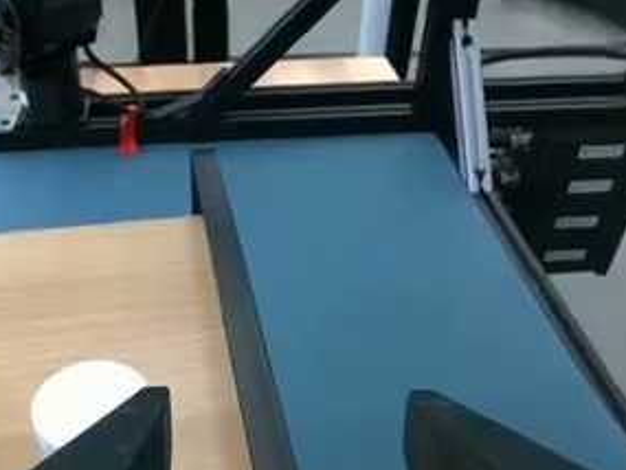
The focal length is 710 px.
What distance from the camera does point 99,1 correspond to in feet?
2.041

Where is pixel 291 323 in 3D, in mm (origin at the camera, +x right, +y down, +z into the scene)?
(-16, 60, 479)

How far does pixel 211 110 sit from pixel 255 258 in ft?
0.646

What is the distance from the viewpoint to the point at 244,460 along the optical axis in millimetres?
211

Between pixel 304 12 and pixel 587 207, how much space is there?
0.368m

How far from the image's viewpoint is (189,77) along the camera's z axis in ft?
2.508

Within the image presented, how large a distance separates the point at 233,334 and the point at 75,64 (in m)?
0.508

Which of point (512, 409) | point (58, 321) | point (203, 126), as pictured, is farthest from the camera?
point (203, 126)

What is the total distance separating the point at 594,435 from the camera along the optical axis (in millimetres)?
421

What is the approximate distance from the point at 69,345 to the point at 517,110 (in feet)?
1.863

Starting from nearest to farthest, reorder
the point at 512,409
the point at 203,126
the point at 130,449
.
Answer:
the point at 130,449, the point at 512,409, the point at 203,126

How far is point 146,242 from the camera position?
0.974 ft

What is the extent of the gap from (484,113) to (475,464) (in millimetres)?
595

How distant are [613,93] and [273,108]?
0.341 m

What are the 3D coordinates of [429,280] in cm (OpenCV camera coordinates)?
(8.2, 3.4, 52.8)

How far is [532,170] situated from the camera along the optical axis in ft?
2.460

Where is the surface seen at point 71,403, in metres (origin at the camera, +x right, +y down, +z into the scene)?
(-0.053, 0.037, 0.150)

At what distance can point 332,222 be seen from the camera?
577 millimetres

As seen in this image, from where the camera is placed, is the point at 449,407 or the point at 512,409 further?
the point at 512,409

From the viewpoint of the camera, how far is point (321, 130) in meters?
0.691

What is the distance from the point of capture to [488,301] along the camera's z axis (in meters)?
0.512

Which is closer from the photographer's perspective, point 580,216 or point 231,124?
point 231,124
